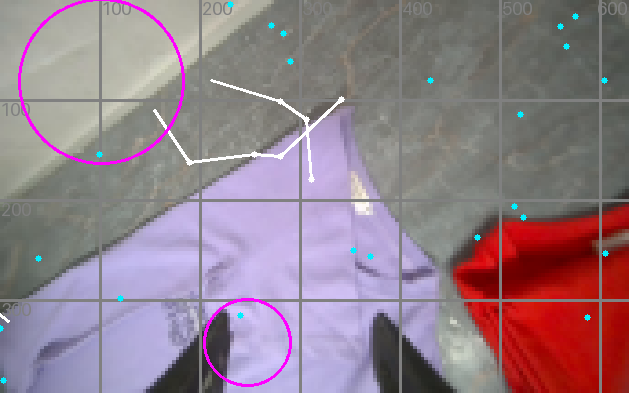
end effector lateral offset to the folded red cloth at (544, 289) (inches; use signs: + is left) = -7.4
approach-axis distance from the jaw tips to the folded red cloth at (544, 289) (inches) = 2.2
